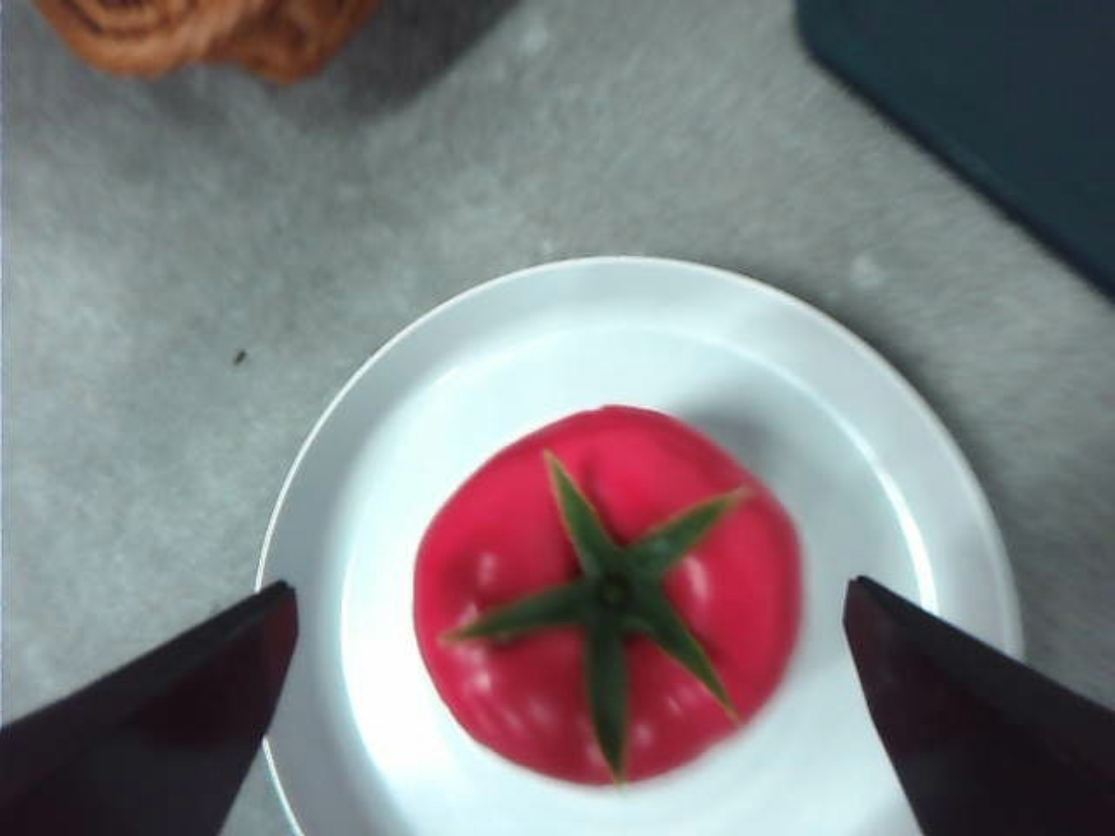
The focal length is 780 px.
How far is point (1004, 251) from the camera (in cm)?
20.1
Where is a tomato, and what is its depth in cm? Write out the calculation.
Position in the image: (497, 549)
Edge pixels: (472, 734), (739, 467)
Size in pixels = sqrt((739 - 472)^2 + (734 - 467)^2) = 378 px
Real size: about 7.3 cm
Distance from the camera = focal length * real size / size in pixels = 780 * 7.3 / 378 = 15.1 cm
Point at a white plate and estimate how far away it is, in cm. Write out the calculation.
Position in the image: (699, 343)
Edge pixels: (265, 546), (1000, 546)
Size in pixels = 1000 - 265 = 735 px
Real size: about 18.4 cm
Distance from the camera = focal length * real size / size in pixels = 780 * 18.4 / 735 = 19.5 cm
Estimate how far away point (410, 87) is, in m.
0.253
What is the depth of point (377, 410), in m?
0.223
